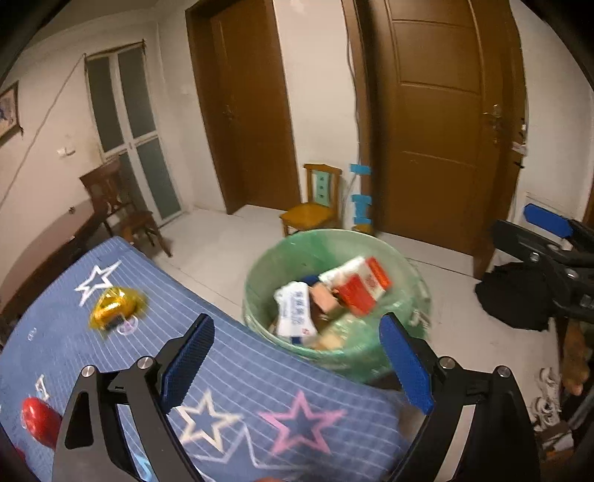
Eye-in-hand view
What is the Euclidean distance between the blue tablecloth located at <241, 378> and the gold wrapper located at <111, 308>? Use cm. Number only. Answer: 23.5
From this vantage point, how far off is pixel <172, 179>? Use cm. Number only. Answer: 209.1
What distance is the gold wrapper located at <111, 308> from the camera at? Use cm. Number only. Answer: 25.4
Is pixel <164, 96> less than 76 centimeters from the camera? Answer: No.
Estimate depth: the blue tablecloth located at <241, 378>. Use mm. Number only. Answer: 201
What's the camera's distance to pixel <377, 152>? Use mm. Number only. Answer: 1189
